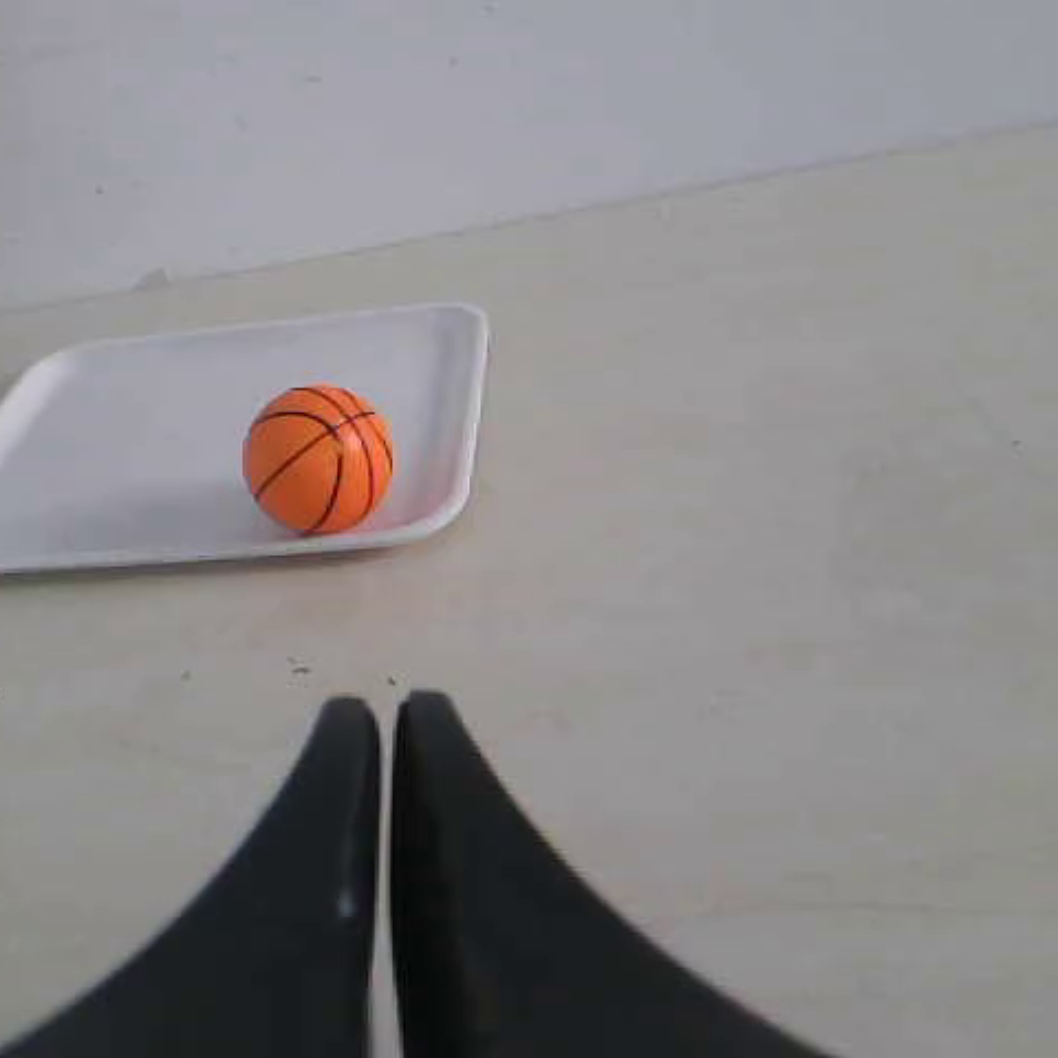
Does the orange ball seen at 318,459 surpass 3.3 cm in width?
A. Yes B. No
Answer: A
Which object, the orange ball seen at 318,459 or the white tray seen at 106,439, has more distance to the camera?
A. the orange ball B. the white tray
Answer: B
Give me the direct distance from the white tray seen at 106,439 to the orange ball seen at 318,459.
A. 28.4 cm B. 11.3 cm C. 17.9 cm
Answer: C
